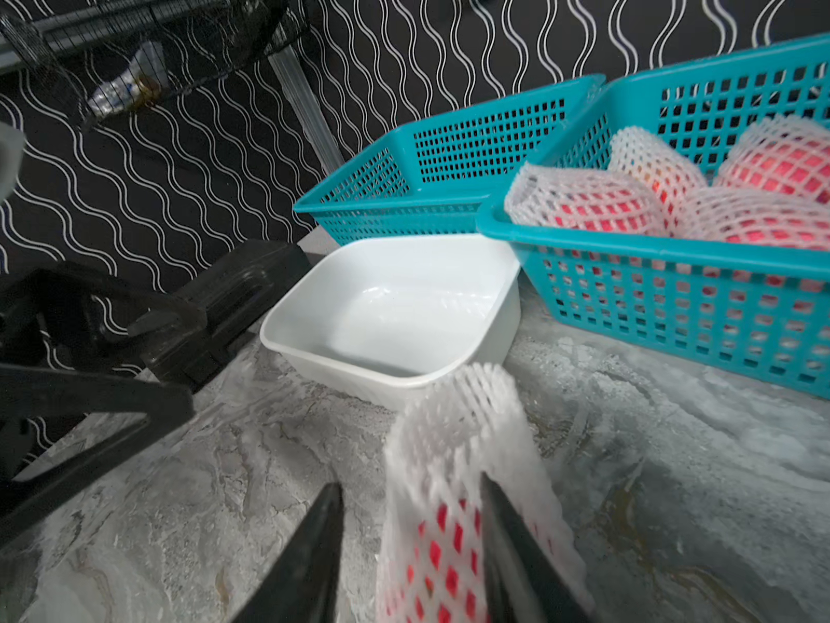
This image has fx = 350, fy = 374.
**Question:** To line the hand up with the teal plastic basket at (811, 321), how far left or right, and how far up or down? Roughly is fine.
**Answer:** right: 18 cm and up: 1 cm

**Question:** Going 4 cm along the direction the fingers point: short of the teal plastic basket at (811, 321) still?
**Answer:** yes

